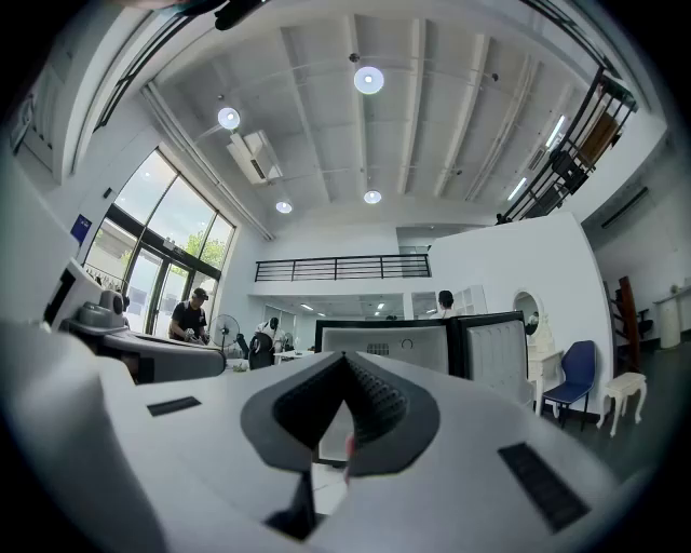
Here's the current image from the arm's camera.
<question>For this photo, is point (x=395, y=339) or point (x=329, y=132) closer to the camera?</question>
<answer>Point (x=395, y=339)</answer>
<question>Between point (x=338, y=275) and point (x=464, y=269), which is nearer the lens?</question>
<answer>Point (x=464, y=269)</answer>
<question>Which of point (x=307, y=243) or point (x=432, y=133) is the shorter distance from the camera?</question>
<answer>Point (x=432, y=133)</answer>
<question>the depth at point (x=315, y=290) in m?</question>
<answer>Roughly 4.68 metres</answer>
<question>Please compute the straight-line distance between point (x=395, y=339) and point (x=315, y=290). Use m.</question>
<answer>Roughly 4.21 metres</answer>
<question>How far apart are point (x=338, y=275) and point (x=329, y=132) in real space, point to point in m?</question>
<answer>Roughly 3.84 metres</answer>
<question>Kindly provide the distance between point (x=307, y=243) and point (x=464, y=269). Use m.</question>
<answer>Roughly 4.35 metres</answer>
